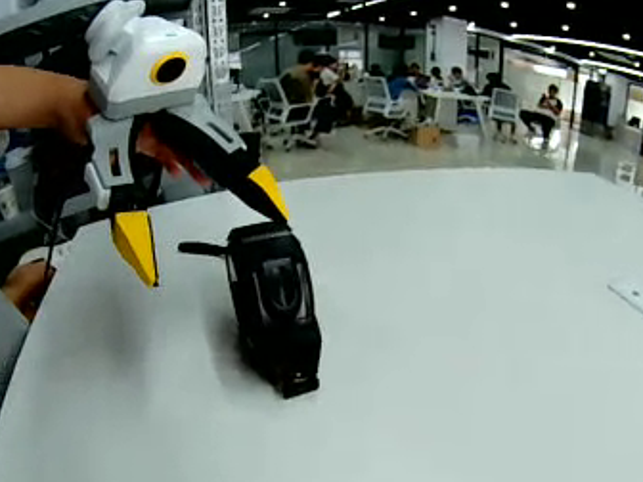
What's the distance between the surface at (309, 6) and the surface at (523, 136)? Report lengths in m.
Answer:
3.497 m
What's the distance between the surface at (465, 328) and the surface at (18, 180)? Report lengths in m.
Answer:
1.315 m
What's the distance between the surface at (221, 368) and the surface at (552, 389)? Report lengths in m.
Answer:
0.222 m
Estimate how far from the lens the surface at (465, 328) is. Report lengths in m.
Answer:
0.284 m
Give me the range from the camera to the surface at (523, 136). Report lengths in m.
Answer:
4.636 m
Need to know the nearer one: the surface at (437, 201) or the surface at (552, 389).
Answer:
the surface at (552, 389)
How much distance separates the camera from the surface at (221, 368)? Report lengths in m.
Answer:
0.260 m
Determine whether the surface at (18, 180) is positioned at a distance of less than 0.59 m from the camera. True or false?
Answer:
false
